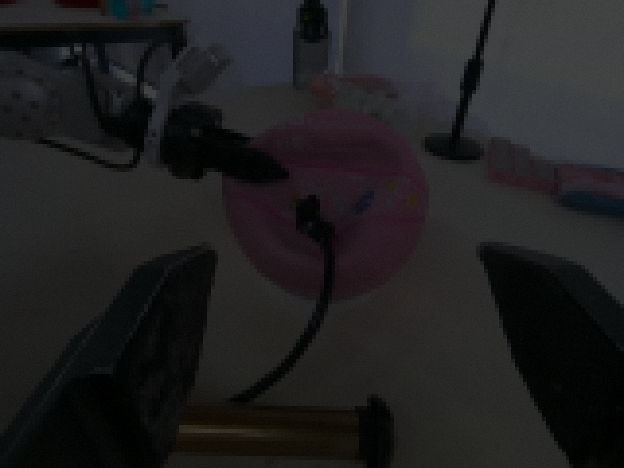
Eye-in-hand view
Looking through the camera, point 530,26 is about 24.8 inches away.
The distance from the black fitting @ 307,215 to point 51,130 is 8.6 inches.
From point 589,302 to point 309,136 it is 11.0 inches.
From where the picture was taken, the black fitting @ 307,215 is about 11.6 inches away.
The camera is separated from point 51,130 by 12.0 inches.
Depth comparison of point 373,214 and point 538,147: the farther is point 538,147.
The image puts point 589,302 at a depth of 2.6 inches.
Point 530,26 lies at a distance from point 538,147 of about 7.9 inches.
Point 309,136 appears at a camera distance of 12.8 inches.
